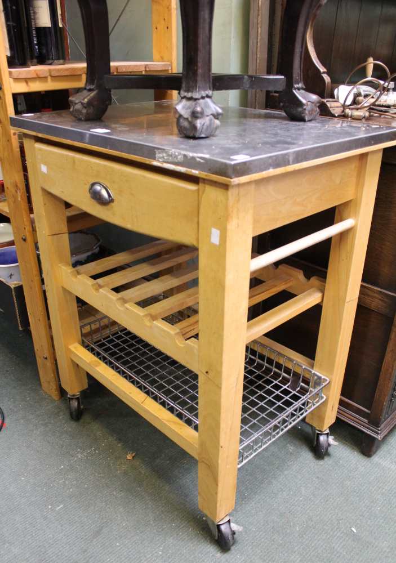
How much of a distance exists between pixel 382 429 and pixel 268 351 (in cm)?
35

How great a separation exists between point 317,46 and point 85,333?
3.48ft

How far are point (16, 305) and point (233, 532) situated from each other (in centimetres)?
87

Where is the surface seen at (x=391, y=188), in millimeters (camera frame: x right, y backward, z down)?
(423, -1013, -203)

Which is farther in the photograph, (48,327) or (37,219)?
(48,327)

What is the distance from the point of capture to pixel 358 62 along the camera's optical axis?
1.31 metres

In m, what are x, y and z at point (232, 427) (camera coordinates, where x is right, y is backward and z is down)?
(0.07, -0.88, 0.28)

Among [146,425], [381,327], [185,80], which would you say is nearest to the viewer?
[185,80]

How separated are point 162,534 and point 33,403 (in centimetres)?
59

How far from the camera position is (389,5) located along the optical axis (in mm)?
1270

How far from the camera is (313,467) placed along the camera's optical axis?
120 centimetres

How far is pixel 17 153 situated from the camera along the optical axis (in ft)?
3.68

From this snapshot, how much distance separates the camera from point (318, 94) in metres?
1.10

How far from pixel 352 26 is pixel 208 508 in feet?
4.16

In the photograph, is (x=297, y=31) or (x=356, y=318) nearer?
(x=297, y=31)

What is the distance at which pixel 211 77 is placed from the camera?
784 mm

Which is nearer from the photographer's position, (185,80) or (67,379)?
(185,80)

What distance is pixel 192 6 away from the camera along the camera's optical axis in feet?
2.35

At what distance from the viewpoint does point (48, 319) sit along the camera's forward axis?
137 cm

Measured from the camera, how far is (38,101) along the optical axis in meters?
1.57

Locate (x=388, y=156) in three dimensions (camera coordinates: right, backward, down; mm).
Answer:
(409, -990, -268)

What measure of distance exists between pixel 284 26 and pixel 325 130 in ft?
0.82

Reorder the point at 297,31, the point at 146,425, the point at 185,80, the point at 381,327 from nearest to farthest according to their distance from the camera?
the point at 185,80, the point at 297,31, the point at 381,327, the point at 146,425
